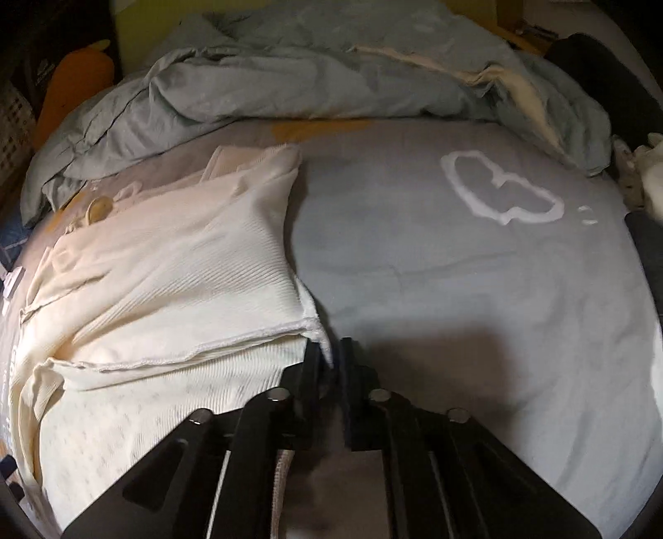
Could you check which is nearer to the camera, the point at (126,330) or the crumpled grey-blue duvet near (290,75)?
the point at (126,330)
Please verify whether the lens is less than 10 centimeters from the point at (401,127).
no
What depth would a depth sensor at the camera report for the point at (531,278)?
13.2 centimeters
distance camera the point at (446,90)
25.4 centimeters
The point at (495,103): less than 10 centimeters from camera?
no
